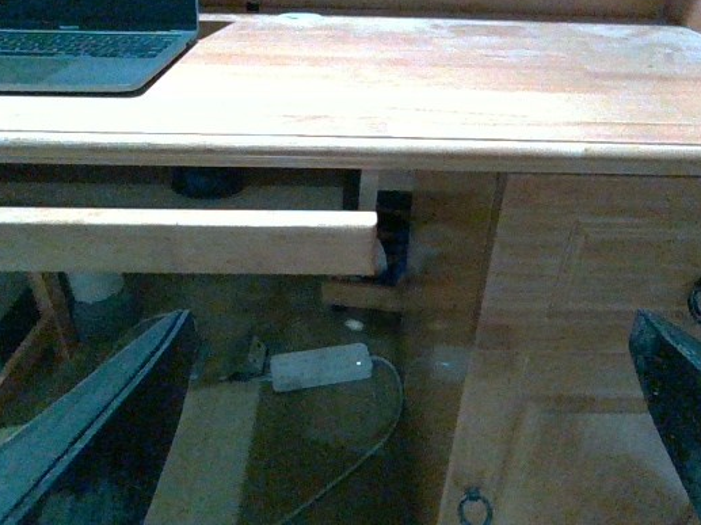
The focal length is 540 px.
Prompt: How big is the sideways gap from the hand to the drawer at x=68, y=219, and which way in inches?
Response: left 7.6 in

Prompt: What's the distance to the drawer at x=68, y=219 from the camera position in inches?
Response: 13.5 in

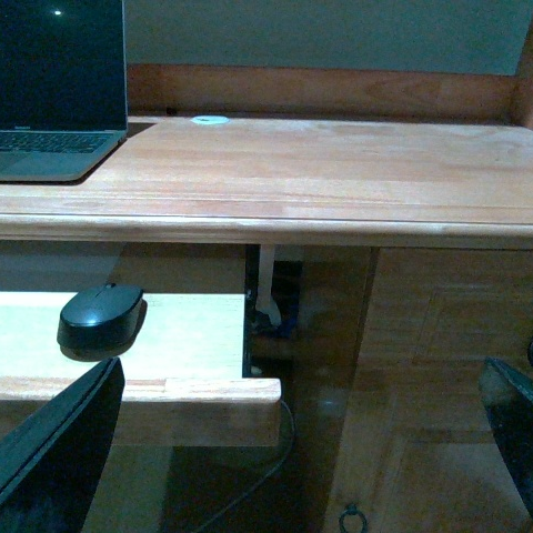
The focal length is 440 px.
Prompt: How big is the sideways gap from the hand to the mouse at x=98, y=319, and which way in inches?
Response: left 5.1 in

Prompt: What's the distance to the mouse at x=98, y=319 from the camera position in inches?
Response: 13.4 in

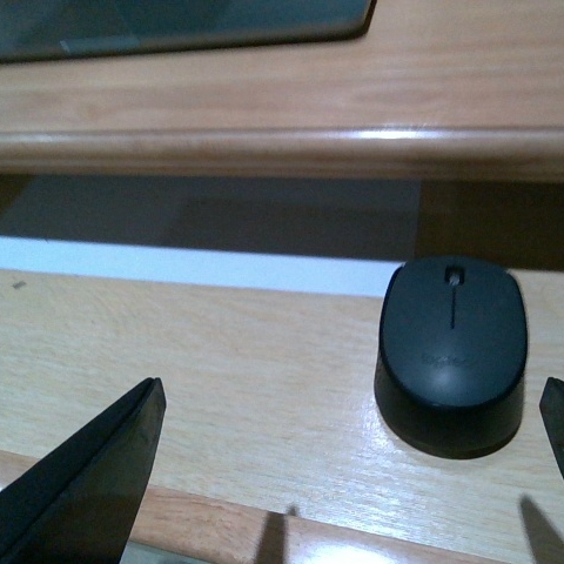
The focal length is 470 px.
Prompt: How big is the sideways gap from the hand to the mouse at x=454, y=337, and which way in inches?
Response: right 1.9 in

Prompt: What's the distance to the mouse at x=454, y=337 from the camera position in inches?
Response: 7.1 in

